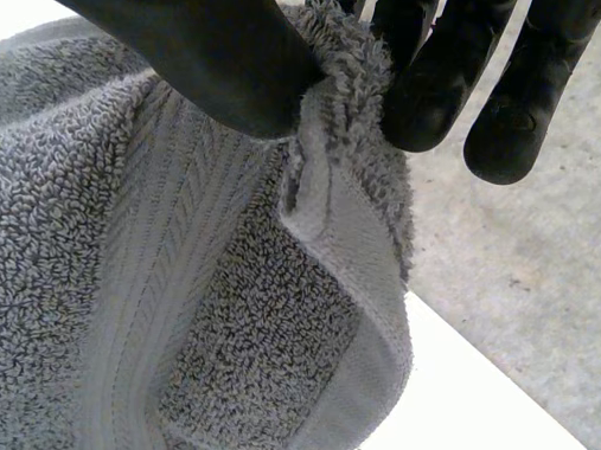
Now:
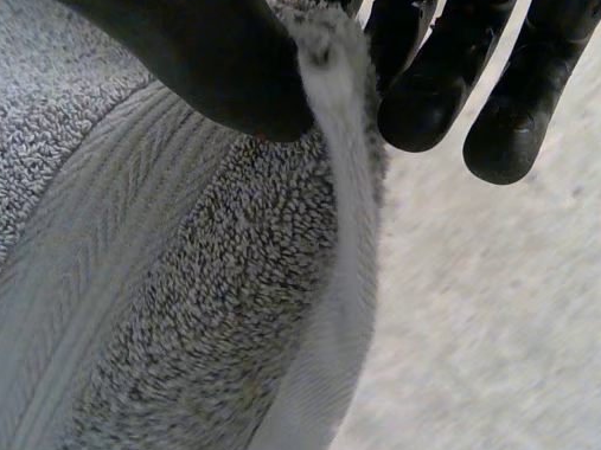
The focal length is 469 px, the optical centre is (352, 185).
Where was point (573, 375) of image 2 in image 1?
out of view
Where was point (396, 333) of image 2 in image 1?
[559, 146]
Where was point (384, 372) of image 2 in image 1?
[549, 188]
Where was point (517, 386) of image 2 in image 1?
out of view
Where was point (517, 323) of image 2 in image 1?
out of view
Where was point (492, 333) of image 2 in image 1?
out of view
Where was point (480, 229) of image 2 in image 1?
out of view
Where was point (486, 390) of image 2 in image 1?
out of view
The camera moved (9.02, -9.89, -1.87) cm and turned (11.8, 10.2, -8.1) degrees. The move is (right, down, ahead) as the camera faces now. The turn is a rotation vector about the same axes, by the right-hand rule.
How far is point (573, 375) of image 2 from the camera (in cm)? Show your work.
Same point in image 1: out of view, so can't triangulate
Estimated depth ~ 60.4 cm
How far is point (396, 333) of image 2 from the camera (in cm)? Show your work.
Same point in image 1: (559, 146)
Lens distortion: small
With the camera's turn undone = (559, 146) rotated by (-11.8, -10.2, 8.1) degrees = (464, 265)
Shift in x = 464 - 396 = 68 px
Pixels from centre = 464 - 352 = 112 px
Depth = (focal length * move right - pixels from centre * move ahead) / shift = (469 * 9.02 - 112 * (-1.87)) / 68 = (4230.38 - (-209.44)) / 68 = 4439.82 / 68 = 65.3 cm
